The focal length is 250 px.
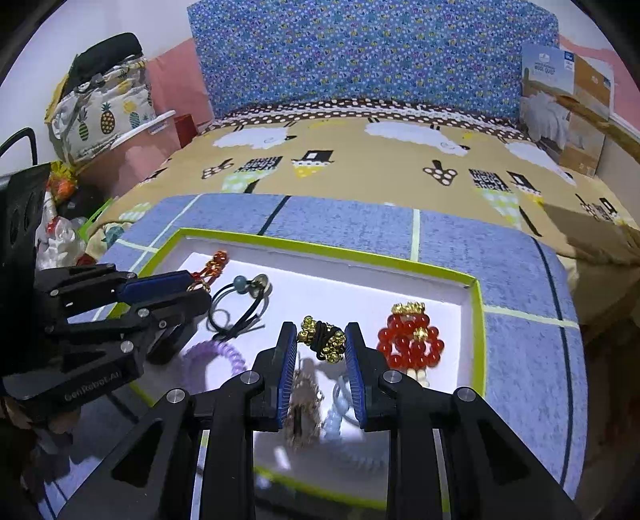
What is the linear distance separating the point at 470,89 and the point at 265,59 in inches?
39.99

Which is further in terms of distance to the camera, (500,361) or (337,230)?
(337,230)

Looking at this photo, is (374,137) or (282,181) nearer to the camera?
(282,181)

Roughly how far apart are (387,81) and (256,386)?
4.156 ft

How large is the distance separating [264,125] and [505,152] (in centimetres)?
90.7

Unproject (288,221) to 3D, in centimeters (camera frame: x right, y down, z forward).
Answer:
(-3.3, -5.2, 26.4)

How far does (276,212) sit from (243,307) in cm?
13.1

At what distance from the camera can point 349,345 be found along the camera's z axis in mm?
104

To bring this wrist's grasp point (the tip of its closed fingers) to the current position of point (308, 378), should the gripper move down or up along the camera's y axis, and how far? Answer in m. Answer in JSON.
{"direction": "down", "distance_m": 0.033}

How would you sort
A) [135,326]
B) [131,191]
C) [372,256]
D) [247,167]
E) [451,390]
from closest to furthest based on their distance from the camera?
1. [135,326]
2. [451,390]
3. [372,256]
4. [247,167]
5. [131,191]

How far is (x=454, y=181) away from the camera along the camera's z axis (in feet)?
1.43

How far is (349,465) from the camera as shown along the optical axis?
106 mm

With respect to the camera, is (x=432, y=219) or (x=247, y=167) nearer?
(x=432, y=219)

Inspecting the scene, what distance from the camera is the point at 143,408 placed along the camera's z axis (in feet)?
0.43

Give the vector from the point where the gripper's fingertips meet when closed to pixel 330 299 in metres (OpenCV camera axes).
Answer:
(0.008, -0.013, 0.060)

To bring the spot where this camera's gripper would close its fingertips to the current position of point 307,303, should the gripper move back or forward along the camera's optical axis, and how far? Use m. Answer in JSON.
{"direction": "forward", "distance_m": 0.060}

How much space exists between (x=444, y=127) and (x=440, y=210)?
0.65m

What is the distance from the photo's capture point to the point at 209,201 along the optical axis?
32.5cm

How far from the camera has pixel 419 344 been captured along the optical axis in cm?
13.7

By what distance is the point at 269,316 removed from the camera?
184 mm

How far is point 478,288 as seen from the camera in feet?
0.46

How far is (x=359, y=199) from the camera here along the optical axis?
0.41 meters

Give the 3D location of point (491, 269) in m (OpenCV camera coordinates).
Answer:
(0.161, 0.000, 0.187)

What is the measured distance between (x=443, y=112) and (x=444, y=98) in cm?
10.5

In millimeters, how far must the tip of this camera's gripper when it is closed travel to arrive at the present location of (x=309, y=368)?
38

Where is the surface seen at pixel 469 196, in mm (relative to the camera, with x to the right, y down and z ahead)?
(289, -138, 392)

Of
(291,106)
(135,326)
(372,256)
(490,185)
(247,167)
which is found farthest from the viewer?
(291,106)
